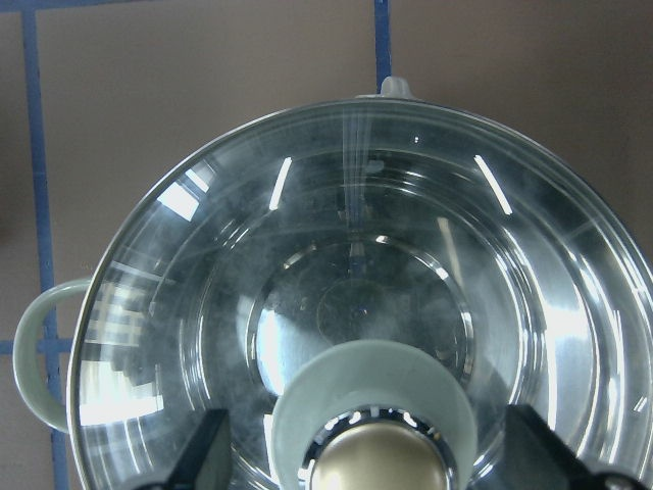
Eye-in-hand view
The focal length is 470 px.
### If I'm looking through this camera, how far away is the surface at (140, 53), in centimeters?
It's 32.0 centimetres away.

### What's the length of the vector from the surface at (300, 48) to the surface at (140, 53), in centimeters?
~10.9 centimetres

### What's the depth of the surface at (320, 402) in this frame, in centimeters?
It's 14.5 centimetres away.

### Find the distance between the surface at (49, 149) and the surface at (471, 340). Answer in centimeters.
30.5 centimetres

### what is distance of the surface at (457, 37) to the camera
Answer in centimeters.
Roughly 31.1 centimetres.

